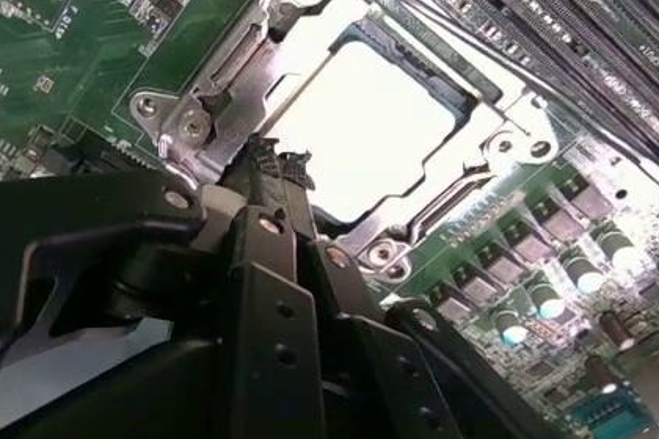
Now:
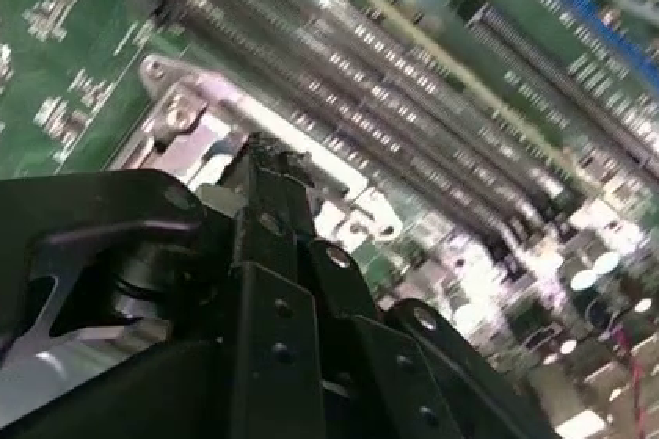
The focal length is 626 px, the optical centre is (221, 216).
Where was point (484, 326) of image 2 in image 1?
[638, 276]
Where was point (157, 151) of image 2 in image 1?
[272, 39]
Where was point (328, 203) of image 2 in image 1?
[478, 110]
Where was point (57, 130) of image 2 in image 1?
[145, 13]
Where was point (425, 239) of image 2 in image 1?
[585, 161]
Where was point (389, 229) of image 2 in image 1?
[545, 148]
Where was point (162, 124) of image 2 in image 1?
[283, 1]
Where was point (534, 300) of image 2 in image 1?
out of view
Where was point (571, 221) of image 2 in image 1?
out of view
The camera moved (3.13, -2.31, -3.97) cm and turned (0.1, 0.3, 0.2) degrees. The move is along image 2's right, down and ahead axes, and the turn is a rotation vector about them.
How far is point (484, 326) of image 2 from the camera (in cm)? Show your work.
Match in image 1: (638, 276)
Lens distortion: too large to triangulate
Depth: about 23.7 cm
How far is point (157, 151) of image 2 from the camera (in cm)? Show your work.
Match in image 1: (272, 39)
Lens distortion: small
With the camera's turn undone = (272, 39) rotated by (-0.1, -0.3, -0.2) degrees = (268, 40)
Disparity in x = 268 - 157 = 111 px
Pixels from centre = 268 - 221 = 47 px
Depth = (focal length * move right - pixels from centre * move ahead) / disparity = (626 * 3.13 - 47 * (-3.97)) / 111 = (1959.38 - (-186.59)) / 111 = 2145.97 / 111 = 19.3 cm
